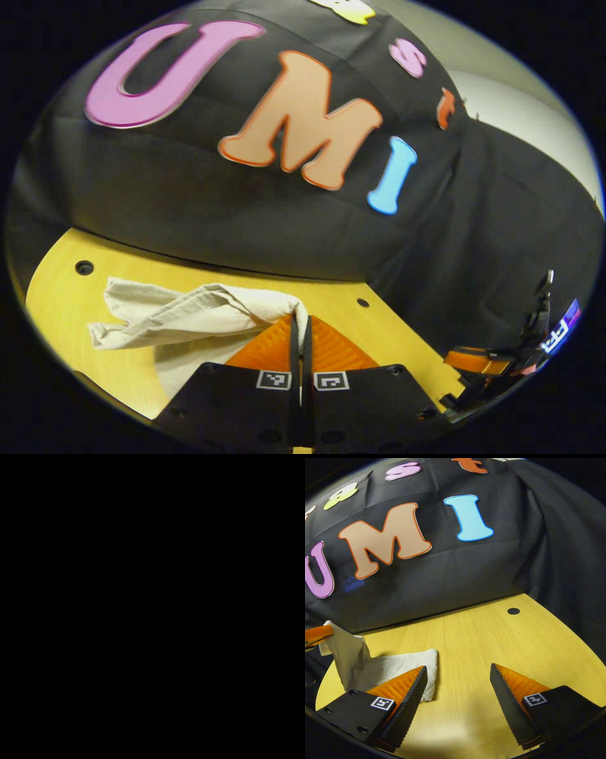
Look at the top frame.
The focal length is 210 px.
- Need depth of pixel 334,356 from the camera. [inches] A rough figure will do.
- It's roughly 3 in from the lens.
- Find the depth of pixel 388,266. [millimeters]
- Pixel 388,266 sits about 596 mm away.
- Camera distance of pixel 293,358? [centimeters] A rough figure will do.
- Its depth is about 8 cm.
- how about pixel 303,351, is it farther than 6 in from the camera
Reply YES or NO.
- NO
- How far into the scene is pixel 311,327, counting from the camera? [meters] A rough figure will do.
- It's roughly 0.12 m from the lens.
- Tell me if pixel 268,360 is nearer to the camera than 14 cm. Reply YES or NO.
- YES
